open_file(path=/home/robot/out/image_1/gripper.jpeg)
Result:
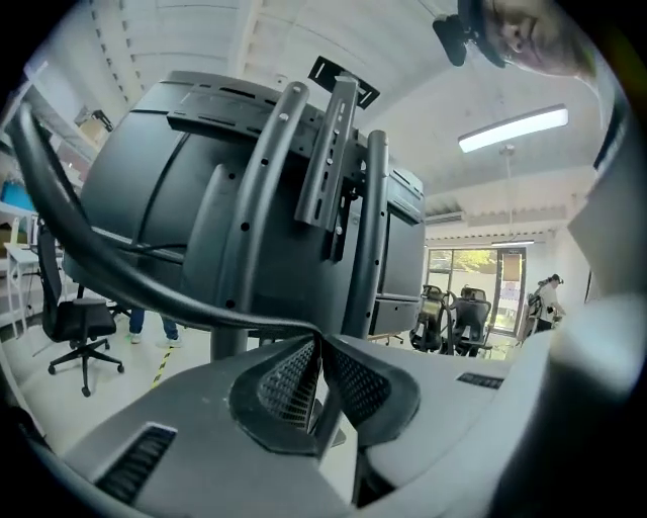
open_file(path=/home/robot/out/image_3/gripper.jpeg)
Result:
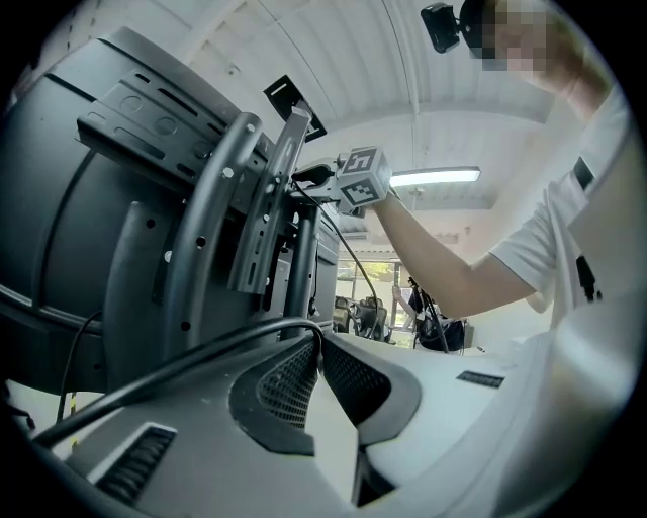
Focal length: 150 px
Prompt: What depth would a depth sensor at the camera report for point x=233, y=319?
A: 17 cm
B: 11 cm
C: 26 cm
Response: C

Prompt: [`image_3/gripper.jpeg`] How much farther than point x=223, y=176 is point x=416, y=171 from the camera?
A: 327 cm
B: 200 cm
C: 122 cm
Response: C

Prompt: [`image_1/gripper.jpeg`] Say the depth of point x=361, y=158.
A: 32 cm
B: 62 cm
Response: A

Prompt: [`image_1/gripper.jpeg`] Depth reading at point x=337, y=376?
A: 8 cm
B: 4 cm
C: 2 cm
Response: A

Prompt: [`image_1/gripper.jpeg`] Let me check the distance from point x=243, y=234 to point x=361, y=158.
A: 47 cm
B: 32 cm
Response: B

